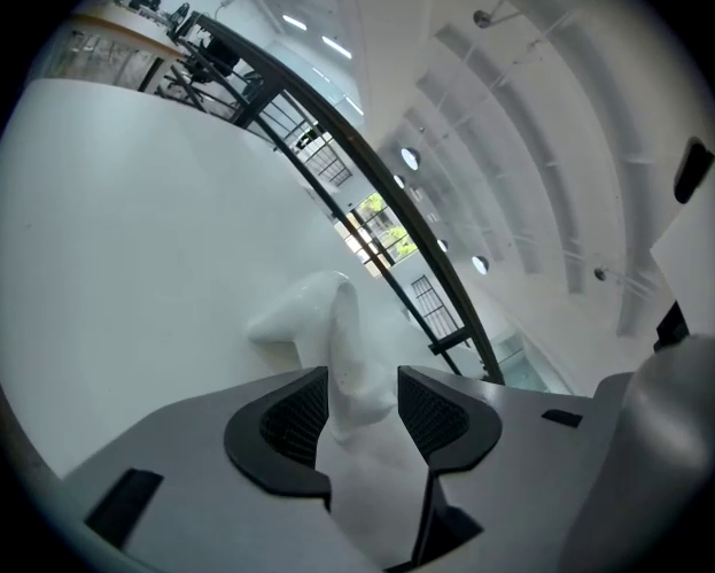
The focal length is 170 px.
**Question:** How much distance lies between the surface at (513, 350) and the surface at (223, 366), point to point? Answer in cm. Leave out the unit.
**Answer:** 634

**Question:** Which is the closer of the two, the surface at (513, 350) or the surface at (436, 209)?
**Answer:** surface at (513, 350)

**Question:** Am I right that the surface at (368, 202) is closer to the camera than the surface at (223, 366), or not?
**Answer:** no

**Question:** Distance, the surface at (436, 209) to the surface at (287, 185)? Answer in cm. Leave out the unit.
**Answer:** 688

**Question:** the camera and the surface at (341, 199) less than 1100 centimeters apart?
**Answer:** yes

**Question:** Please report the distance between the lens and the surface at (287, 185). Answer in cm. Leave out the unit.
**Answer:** 41

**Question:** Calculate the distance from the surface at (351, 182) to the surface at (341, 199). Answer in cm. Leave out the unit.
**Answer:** 79

